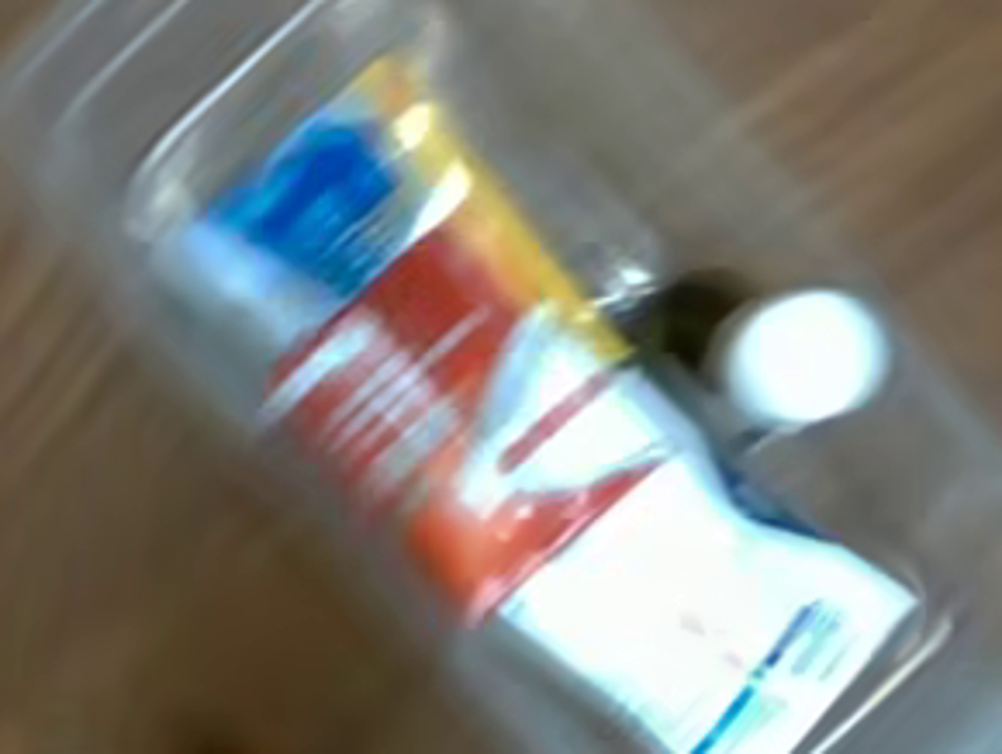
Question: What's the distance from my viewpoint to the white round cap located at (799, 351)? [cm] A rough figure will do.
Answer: It's about 25 centimetres away.

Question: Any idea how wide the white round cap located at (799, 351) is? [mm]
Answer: It's about 38 millimetres across.

